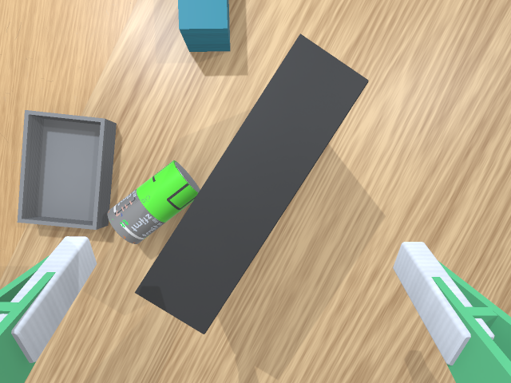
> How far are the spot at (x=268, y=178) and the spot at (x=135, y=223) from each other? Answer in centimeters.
12.2
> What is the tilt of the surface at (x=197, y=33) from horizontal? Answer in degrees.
90
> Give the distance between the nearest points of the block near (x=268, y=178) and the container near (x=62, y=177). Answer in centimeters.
6.2
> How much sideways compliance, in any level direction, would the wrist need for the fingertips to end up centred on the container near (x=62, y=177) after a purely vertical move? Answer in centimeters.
13.9
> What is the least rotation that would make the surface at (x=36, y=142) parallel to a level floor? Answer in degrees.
90
